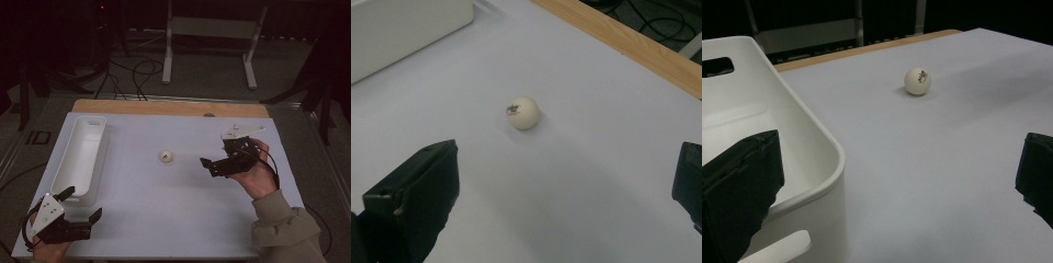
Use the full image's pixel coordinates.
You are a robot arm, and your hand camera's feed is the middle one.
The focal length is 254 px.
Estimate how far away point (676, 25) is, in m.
1.556
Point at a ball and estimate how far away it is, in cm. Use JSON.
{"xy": [522, 112], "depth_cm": 28.7}
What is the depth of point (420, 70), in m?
0.364
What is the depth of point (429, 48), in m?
0.388
